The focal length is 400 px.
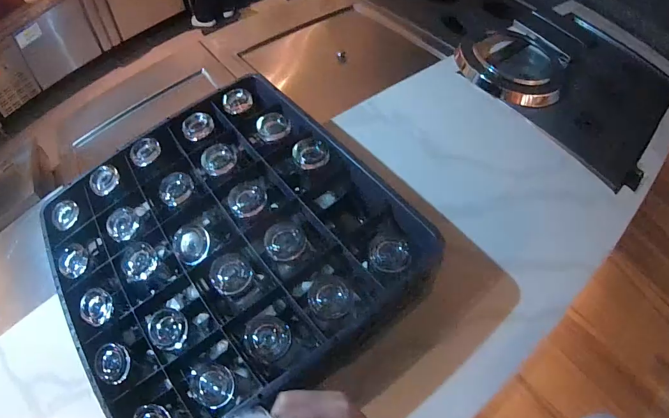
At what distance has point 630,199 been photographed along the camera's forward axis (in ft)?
2.252

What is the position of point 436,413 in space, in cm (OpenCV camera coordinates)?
(13.6, 28.5, 47.7)

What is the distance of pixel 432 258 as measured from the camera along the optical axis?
21.51 inches

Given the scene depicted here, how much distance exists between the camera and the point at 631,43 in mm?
1013

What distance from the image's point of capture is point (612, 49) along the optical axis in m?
0.988

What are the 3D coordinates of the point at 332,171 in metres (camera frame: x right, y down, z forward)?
(-0.004, -0.062, 0.656)

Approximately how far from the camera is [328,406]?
276 millimetres

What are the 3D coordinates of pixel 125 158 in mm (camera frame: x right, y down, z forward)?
(-359, -82, 605)

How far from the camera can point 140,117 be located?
3.436ft

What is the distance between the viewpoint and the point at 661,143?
77.5cm

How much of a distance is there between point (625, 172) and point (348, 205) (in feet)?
2.140

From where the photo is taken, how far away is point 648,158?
0.746 m

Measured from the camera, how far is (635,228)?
165.6 centimetres
